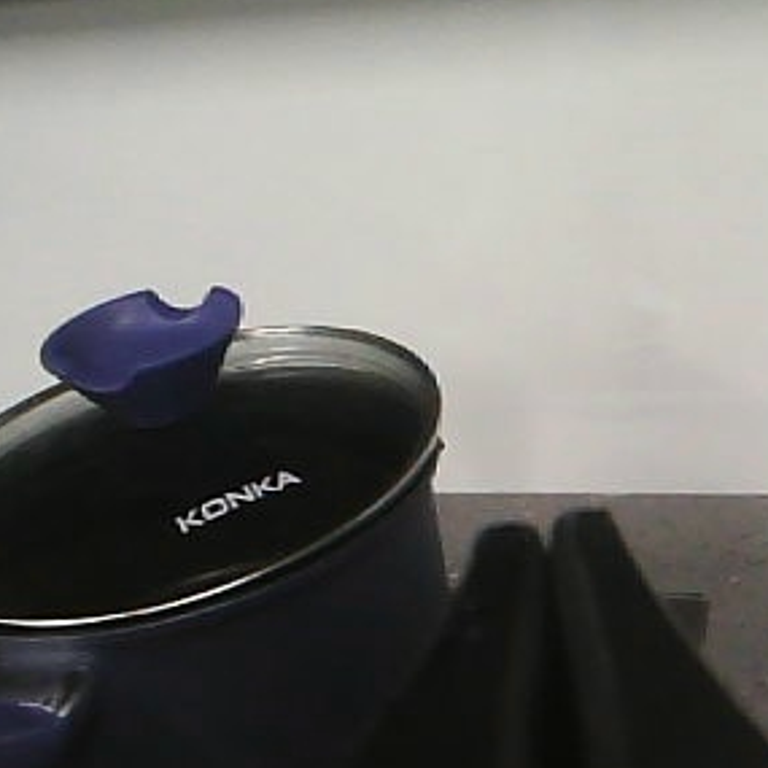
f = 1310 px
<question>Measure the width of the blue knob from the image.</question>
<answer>2.1 inches</answer>
